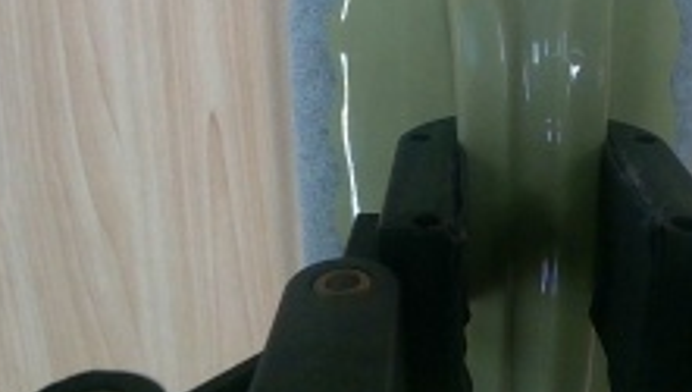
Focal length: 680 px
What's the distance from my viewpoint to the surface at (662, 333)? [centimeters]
7.5 cm.
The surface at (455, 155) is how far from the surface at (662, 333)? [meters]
0.036 m.
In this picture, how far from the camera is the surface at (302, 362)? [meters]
0.065 m.
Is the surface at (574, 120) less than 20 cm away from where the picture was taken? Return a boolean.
True
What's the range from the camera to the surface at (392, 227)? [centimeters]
7.7 cm.
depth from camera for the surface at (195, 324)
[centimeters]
26.7 cm.
